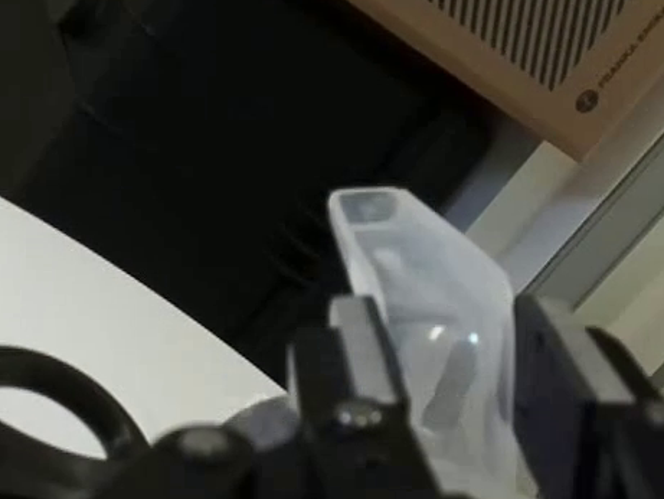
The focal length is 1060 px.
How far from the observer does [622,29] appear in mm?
990

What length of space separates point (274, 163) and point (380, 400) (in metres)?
0.781

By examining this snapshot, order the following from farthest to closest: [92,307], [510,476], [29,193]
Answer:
[29,193]
[92,307]
[510,476]

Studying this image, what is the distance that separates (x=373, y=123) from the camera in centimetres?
92.9

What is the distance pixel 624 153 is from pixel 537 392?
98.5 centimetres

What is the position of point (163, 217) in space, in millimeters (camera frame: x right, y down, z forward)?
(-144, -28, 891)

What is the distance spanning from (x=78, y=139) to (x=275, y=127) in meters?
0.166

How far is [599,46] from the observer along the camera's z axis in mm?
989

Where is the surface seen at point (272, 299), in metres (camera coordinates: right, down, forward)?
(-0.055, 0.046, 0.975)

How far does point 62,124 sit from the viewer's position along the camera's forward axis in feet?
2.757

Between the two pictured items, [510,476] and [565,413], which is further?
[510,476]

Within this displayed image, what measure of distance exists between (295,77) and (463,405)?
0.725 m

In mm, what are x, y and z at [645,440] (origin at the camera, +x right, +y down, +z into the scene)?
(36, 22, 127)

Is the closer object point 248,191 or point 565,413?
point 565,413

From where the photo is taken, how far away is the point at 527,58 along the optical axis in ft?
3.157

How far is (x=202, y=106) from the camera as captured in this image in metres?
0.855

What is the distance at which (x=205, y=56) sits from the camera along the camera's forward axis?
2.748 ft

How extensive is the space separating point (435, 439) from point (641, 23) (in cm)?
89.7

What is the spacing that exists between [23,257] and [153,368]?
96mm

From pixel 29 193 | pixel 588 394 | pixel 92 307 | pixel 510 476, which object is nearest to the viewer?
pixel 588 394

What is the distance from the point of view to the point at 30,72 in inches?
37.93

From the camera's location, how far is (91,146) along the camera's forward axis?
842 mm

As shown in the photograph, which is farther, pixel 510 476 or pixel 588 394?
pixel 510 476
